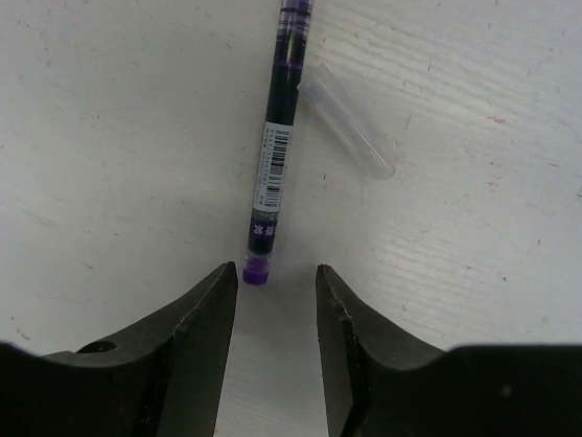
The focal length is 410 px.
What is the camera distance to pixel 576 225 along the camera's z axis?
0.468 feet

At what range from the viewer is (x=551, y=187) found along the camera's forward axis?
14.0 centimetres

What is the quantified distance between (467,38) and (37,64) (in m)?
0.145

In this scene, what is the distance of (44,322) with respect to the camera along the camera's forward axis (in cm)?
17.0

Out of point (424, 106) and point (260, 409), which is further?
point (260, 409)

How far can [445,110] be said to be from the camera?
13.6cm

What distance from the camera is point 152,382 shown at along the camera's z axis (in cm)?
6.2

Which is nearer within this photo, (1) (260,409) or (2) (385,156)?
(2) (385,156)

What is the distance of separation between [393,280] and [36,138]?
0.142 meters

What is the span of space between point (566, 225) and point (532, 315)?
0.118 feet

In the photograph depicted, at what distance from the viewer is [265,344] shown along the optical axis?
0.539 ft

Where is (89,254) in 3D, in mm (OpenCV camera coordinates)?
(-79, 14, 160)

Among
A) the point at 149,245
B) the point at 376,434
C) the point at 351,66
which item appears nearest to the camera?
the point at 376,434

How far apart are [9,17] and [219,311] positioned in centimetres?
12.3

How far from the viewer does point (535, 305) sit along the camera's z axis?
151 mm

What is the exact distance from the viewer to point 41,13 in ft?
0.454

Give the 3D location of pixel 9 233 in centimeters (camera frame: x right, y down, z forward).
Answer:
(-11.1, 0.6, 16.1)

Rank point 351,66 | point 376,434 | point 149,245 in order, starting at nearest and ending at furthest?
point 376,434 → point 351,66 → point 149,245

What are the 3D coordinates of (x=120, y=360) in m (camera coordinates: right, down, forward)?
(-0.027, 0.022, 0.063)

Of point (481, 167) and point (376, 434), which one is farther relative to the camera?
point (481, 167)

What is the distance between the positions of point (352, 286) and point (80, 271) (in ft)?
0.353

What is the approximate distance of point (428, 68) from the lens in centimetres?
13.4

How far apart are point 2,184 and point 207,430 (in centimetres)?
12.3
